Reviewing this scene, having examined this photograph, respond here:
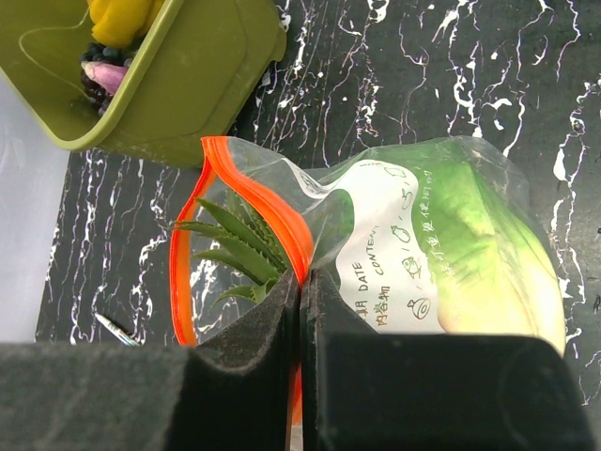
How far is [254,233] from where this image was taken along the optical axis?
209 mm

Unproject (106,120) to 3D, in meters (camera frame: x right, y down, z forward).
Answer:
(-0.177, -0.096, 0.384)

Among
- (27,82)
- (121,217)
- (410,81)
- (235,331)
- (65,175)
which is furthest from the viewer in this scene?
(65,175)

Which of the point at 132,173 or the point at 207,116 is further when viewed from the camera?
the point at 132,173

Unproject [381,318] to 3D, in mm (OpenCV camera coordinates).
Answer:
(33, 37, 161)

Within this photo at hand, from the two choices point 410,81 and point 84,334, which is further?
point 84,334

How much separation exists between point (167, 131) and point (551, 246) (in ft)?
1.27

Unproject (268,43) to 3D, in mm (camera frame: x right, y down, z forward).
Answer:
(-37, -209, 473)

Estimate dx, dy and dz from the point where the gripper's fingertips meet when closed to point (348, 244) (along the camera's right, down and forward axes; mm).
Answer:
(19, -11, 14)

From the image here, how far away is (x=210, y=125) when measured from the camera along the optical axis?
481 millimetres

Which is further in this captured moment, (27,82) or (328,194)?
(27,82)

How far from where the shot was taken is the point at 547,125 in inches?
13.13

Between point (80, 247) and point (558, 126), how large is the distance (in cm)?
68.4

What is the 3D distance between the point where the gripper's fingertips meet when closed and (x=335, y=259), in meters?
0.02

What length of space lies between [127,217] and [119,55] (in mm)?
226

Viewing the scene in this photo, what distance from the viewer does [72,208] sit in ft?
2.33

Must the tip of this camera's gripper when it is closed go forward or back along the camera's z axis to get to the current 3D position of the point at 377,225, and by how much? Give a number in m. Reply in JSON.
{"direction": "forward", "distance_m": 0.024}

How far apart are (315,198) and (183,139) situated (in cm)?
33.7

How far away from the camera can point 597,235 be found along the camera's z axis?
0.30 metres

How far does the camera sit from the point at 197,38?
1.306ft

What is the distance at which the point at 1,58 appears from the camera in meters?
0.55

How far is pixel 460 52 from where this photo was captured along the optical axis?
15.16 inches

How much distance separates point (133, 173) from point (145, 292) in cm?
18.4

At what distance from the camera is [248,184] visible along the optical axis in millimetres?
172

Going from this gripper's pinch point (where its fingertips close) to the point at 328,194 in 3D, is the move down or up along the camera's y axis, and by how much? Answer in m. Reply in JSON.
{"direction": "up", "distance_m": 0.032}

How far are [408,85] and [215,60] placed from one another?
0.661 feet

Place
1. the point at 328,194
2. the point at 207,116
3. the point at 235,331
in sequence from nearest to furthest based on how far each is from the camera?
the point at 235,331, the point at 328,194, the point at 207,116
